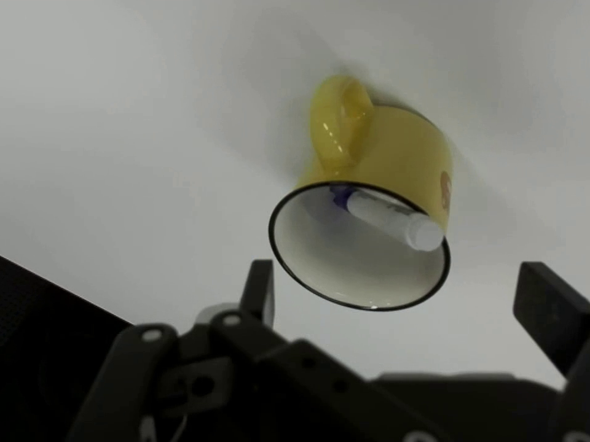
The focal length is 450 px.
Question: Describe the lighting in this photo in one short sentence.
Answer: The lighting is soft and somewhat dim, with faint shadows on the white surface.

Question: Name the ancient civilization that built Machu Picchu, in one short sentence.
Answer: Machu Picchu was built by the Inca civilization.

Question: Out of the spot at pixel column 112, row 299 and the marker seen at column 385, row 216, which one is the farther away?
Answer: The spot at pixel column 112, row 299.

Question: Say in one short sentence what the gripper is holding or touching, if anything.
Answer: The gripper doesn't appear to be holding anything.

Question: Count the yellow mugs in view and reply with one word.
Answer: One

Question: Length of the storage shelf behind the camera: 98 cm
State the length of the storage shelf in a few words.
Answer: 98 cm

